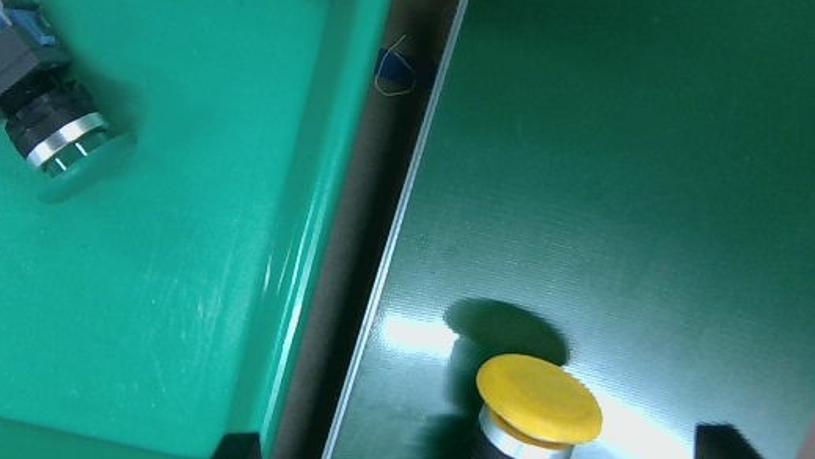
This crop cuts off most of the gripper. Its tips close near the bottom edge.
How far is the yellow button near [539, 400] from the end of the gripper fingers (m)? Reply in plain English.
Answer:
0.062m away.
